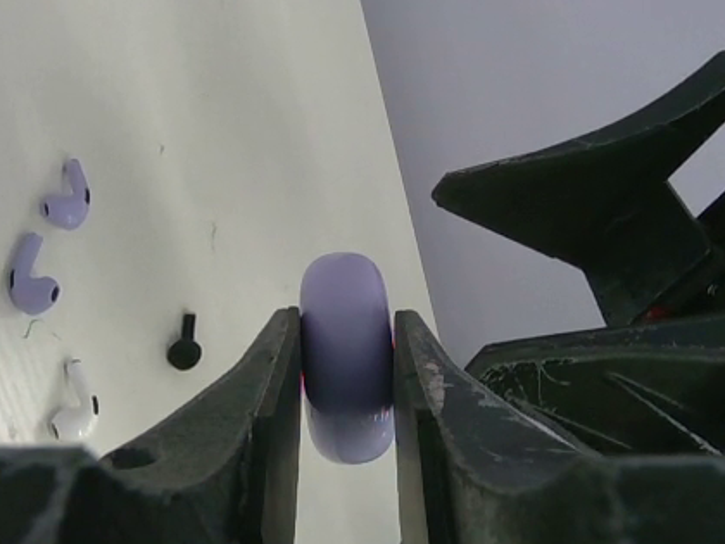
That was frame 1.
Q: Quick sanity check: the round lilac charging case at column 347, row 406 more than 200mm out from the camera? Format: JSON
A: {"answer": false}
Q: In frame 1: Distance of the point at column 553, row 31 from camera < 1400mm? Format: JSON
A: {"answer": true}
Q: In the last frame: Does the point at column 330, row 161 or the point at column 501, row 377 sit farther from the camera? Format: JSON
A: {"answer": "point at column 330, row 161"}
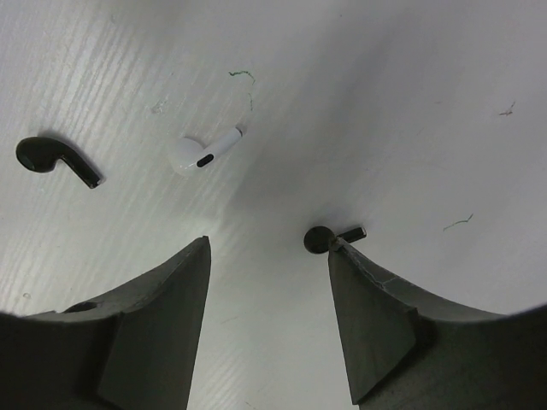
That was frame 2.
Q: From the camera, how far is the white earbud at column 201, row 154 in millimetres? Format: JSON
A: {"answer_mm": 148}
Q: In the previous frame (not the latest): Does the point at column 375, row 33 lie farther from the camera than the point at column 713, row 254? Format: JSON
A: {"answer": true}
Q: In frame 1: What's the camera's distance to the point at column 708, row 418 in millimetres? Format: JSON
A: {"answer_mm": 192}
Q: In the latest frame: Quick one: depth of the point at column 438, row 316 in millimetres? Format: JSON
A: {"answer_mm": 64}
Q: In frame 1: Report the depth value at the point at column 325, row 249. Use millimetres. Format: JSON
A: {"answer_mm": 516}
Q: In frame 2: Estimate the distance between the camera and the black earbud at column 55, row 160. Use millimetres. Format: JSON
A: {"answer_mm": 140}
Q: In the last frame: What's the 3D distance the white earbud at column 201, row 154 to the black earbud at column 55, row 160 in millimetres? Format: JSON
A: {"answer_mm": 61}
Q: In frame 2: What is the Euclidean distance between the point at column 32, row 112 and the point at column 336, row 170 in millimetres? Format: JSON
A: {"answer_mm": 134}
